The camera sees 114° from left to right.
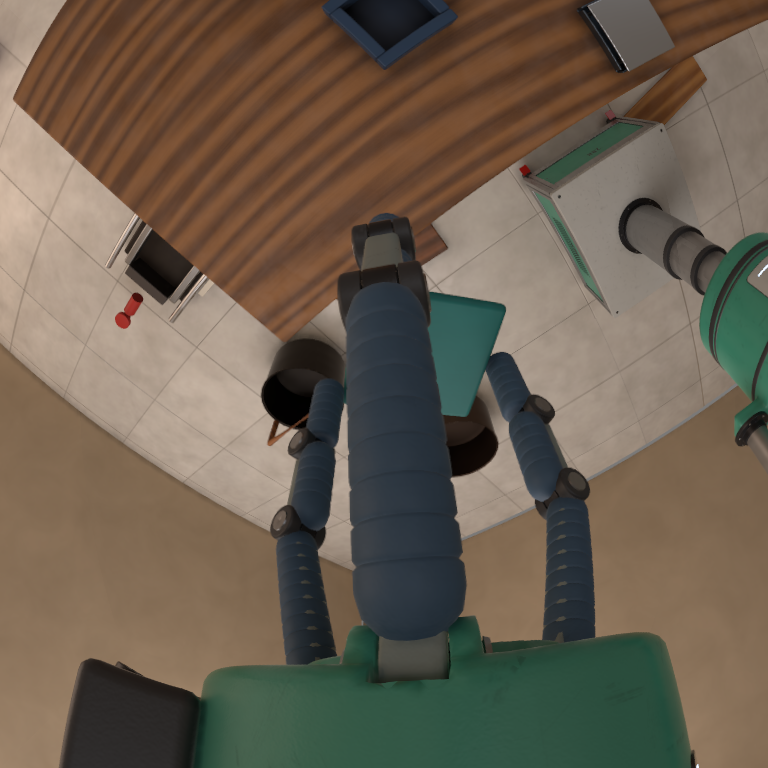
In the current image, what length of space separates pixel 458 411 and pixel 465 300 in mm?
66

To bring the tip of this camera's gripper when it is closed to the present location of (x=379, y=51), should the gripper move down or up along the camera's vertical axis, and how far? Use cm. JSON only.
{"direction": "up", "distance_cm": 42.1}

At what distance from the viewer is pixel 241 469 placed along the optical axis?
2.227m

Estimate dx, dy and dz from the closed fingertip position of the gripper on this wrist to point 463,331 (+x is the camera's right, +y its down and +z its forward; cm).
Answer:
(2.6, -0.7, 0.1)

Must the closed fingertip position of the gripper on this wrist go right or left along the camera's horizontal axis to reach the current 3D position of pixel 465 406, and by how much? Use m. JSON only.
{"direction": "right", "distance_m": 0.033}

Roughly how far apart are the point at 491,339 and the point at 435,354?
0.091ft

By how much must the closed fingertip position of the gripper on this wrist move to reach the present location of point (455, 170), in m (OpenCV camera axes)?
(0.099, -0.308, 0.348)

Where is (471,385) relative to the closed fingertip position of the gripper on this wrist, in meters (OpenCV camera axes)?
(0.034, 0.018, 0.021)

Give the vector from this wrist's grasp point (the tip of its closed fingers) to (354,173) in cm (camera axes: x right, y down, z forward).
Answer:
(-5.5, -30.1, 35.2)

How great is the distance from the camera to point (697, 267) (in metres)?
0.714

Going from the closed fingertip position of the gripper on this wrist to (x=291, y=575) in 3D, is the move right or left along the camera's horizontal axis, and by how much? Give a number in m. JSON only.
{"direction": "left", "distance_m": 0.042}

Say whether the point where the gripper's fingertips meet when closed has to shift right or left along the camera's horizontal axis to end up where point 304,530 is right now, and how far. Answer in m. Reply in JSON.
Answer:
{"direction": "left", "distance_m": 0.041}

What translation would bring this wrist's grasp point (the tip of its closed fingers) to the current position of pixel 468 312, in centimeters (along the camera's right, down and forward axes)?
(2.7, -1.5, -0.5)

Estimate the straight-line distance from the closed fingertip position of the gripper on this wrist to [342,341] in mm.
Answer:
1510

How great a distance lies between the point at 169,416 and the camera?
194.6cm

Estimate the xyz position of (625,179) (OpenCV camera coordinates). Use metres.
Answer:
(0.738, -0.625, 0.908)

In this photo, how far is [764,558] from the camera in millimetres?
1206

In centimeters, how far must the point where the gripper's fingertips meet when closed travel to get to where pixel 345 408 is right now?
175.3

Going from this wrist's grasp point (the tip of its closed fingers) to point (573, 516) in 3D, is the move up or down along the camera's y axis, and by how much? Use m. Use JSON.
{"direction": "down", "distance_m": 0.062}

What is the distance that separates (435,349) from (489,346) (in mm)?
26
